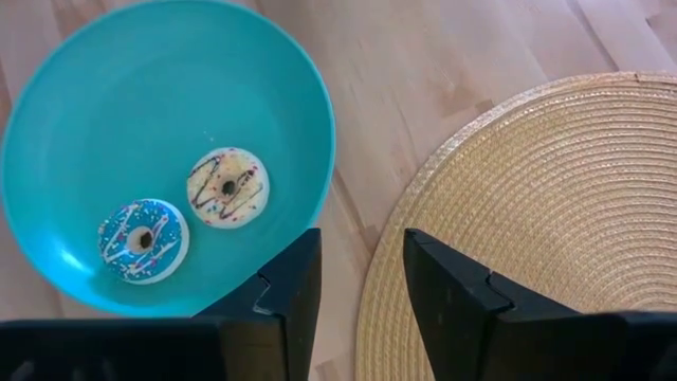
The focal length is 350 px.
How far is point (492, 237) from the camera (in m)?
0.213
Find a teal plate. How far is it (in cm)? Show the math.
Pixel: (317, 116)
Opposite edges: (32, 262), (298, 43)
Size in the image = √((298 - 32)² + (262 - 43)²) = 345 px
Physical size ≈ 19.5 cm
Depth = focal length · physical size / size in the image = 350 · 19.5 / 345 = 19.8 cm
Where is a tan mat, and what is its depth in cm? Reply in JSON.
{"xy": [551, 212], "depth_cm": 21.6}
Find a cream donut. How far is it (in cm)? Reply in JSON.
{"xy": [227, 187], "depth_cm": 20.0}
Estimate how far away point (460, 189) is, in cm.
21.8
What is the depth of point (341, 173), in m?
0.223
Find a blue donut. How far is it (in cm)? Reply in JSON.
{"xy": [143, 240], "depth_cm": 20.2}
